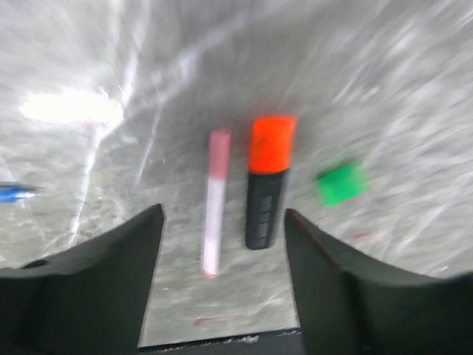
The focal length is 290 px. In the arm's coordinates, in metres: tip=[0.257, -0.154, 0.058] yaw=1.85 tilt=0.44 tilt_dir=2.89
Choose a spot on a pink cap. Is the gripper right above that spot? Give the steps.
Pink cap: pixel (219, 154)
Going straight down, the gripper lands at: (210, 171)
Error right in the image: about 0.006 m
Error up in the image: about 0.013 m
Image right, in the arm's axes = (cos(yaw), sin(yaw)) = (cos(1.85), sin(1.85)) = (-0.276, 0.961)
Image up, in the arm's axes = (-sin(yaw), cos(yaw)) = (-0.961, -0.276)
Move = error right * image right + error up * image up = 0.006 * (-0.276, 0.961) + 0.013 * (-0.961, -0.276) = (-0.014, 0.002) m
New position = tip + move = (0.257, -0.154) + (-0.014, 0.002) = (0.243, -0.152) m
Distance to move = sqrt((-0.014)^2 + 0.002^2) = 0.014 m
Lined up (within 0.02 m)? 0.014 < 0.02, so yes
